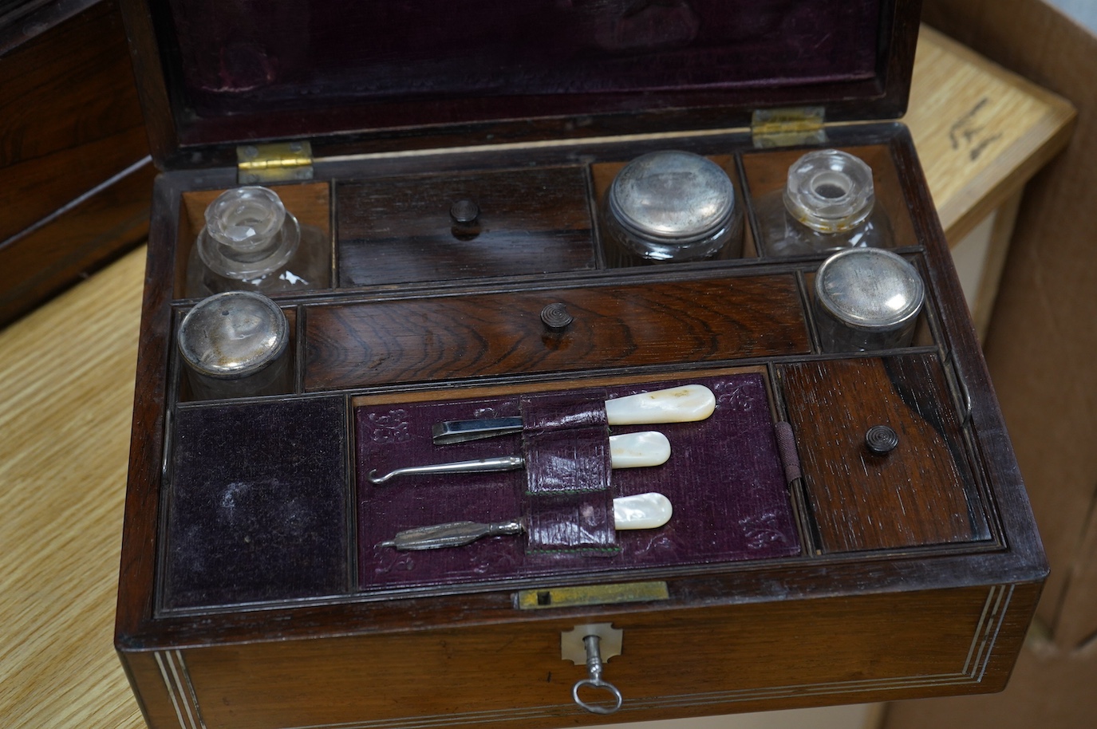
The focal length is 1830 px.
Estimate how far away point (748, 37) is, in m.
0.73
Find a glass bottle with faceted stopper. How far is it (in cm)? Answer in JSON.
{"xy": [256, 248], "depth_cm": 70.2}
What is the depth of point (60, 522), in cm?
73.5
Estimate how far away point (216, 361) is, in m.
0.67
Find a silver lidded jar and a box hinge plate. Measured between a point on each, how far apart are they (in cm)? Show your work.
Silver lidded jar: pixel (673, 208), depth: about 70.1 cm
Box hinge plate: pixel (274, 163), depth: about 73.2 cm
Gap in the image plane: about 15.9 cm
Depth gap = 73.2 - 70.1 = 3.1 cm
Distance = sqrt(gap in the image plane^2 + depth gap^2) = sqrt(15.9^2 + 3.1^2) = 16.2 cm
